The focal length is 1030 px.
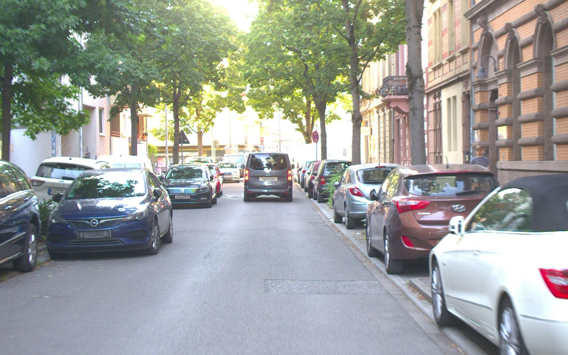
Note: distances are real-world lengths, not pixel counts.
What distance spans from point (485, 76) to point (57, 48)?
16.1 m

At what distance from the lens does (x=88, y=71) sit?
56.1 feet

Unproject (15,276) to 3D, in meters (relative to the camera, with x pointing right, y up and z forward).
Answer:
(-3.72, -1.36, 14.27)

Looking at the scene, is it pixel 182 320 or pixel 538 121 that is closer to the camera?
pixel 182 320

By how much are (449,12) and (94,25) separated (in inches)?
898

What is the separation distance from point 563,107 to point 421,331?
16430 mm

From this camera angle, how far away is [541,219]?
5.95 metres

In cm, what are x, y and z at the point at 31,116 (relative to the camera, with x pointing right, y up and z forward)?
(-508, 123, 2077)

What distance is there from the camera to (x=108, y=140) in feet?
167

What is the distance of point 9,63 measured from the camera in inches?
780

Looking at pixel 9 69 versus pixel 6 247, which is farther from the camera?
pixel 9 69

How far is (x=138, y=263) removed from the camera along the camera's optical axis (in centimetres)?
1579

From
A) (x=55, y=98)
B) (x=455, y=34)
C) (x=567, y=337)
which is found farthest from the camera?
(x=455, y=34)

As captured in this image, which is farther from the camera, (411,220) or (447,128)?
(447,128)

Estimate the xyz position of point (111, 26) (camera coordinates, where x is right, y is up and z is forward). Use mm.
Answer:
(-3209, 2777, 19154)

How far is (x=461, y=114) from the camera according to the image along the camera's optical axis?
36.5 metres

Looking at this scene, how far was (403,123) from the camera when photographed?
53243mm

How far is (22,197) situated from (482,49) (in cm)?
2080

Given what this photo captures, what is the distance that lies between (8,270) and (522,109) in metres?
16.8

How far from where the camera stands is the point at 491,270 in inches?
294

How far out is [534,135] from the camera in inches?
1022

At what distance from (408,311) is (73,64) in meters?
8.66

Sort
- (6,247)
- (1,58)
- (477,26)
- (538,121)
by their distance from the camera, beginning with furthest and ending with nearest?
(477,26)
(538,121)
(1,58)
(6,247)
